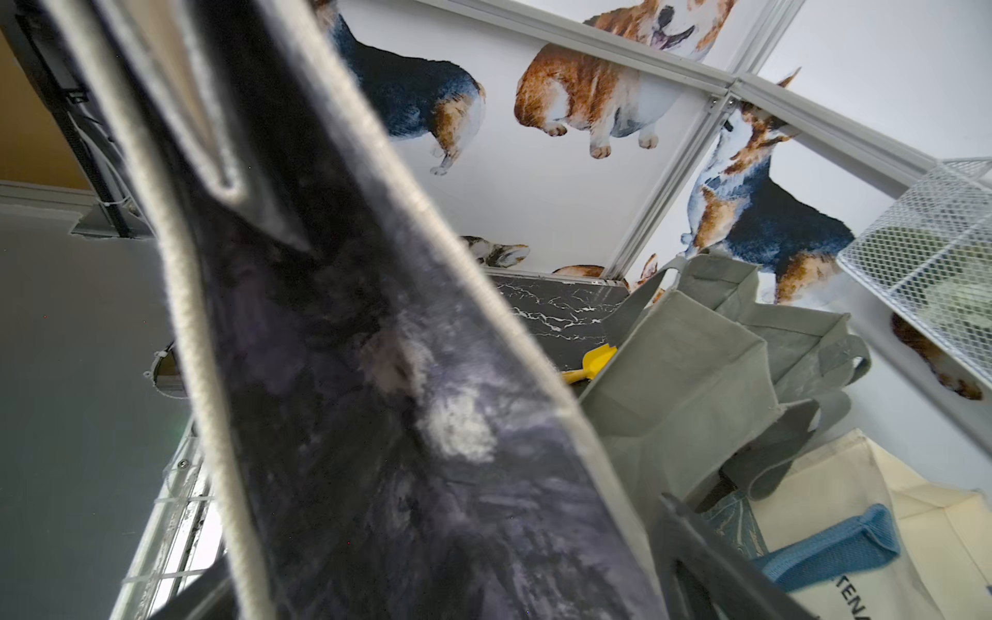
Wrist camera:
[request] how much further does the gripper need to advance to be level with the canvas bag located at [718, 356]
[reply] The canvas bag located at [718, 356]: 0.223 m.
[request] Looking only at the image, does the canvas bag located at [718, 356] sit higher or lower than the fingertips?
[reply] In the image, the canvas bag located at [718, 356] appears higher than the fingertips.
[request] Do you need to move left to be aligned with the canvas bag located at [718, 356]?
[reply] no
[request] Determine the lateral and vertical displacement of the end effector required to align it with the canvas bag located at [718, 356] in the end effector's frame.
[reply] Shift 0.227 m to the right and 0.096 m down.
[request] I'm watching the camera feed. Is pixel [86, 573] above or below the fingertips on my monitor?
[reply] In the photo, pixel [86, 573] is below the fingertips.
